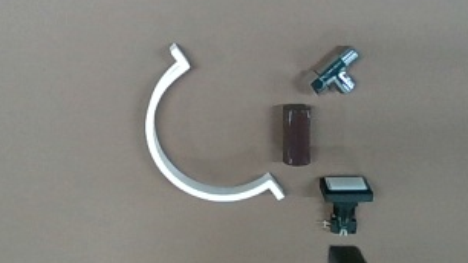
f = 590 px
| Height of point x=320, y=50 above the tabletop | 0.0 inches. |
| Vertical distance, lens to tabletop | 24.4 inches. |
